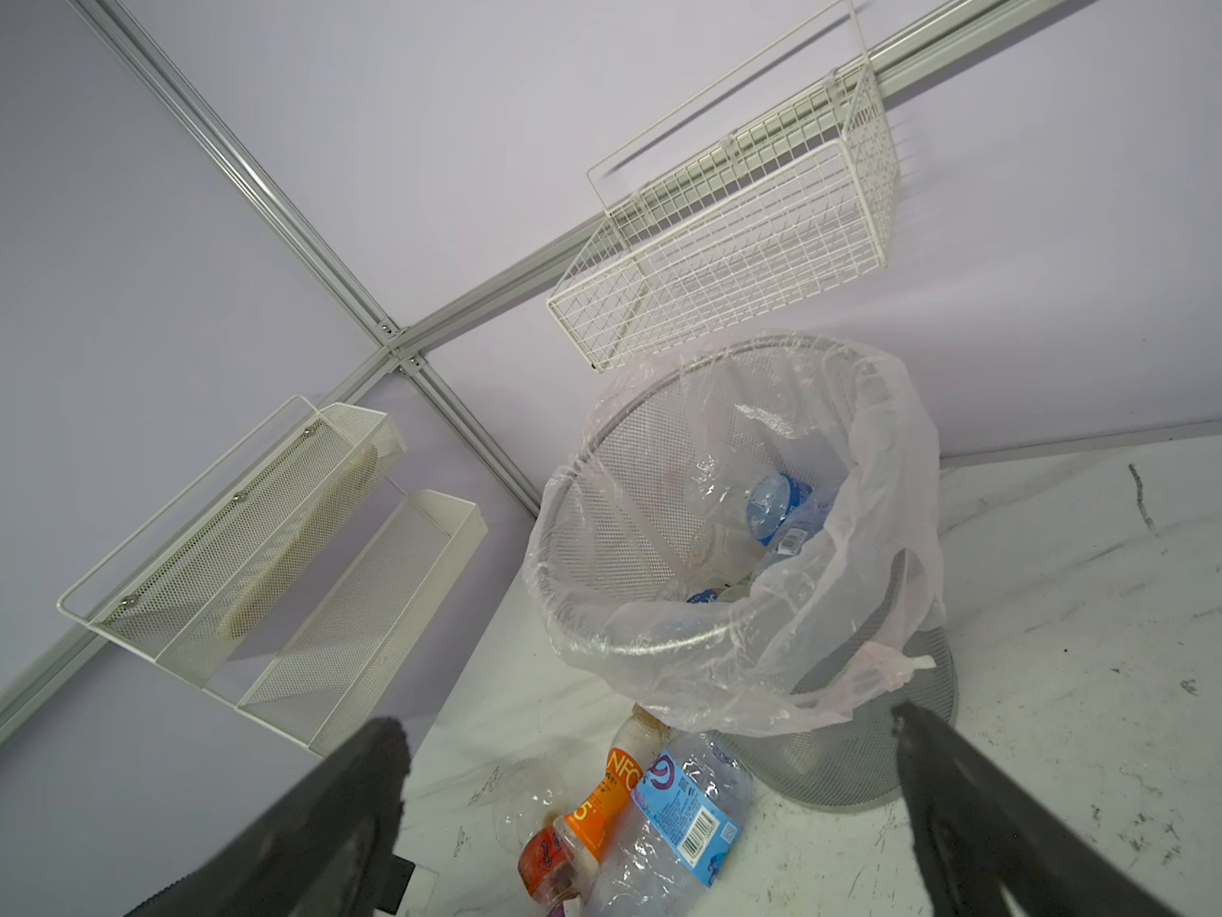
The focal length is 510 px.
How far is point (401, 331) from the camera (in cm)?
81.6
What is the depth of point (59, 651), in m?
0.514
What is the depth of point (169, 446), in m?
0.618
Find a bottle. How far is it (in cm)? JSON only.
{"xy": [695, 791], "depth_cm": 43.8}
